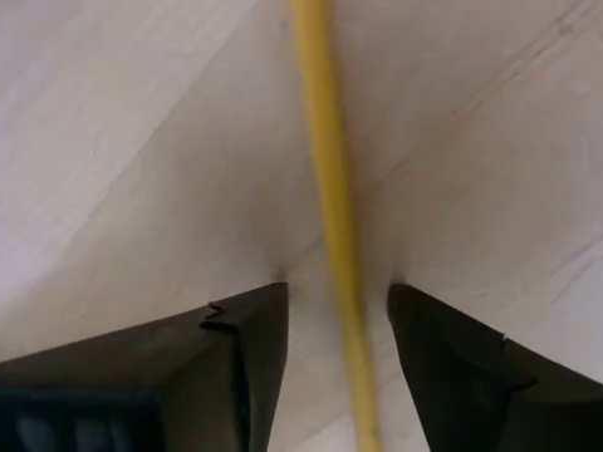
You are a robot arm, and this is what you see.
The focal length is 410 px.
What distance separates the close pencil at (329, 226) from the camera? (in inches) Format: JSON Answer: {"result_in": 3.8}
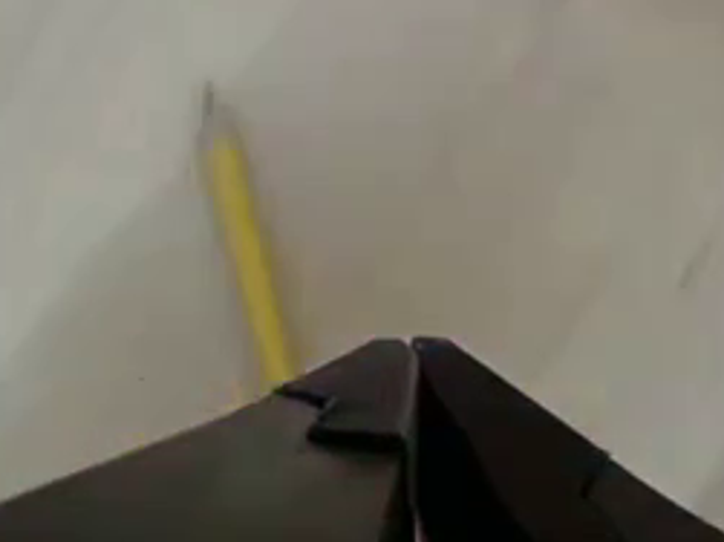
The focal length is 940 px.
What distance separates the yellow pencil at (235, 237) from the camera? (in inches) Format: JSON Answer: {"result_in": 8.2}
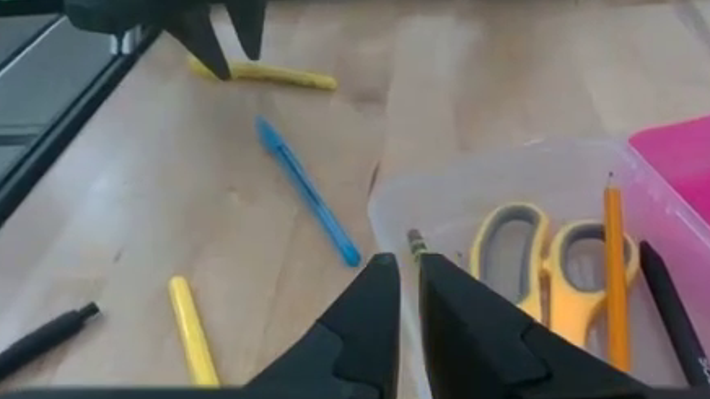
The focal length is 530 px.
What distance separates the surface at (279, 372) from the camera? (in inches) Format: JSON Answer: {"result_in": 2.4}
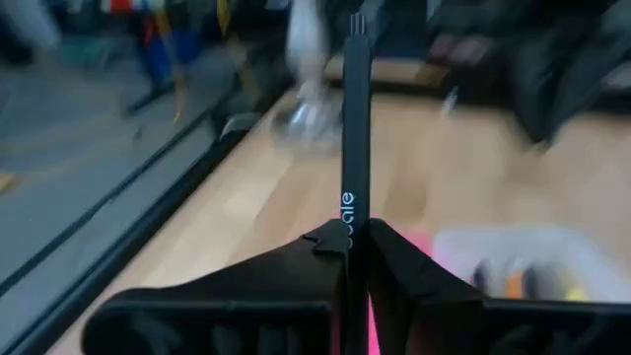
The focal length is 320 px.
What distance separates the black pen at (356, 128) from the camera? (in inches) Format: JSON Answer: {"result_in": 4.0}
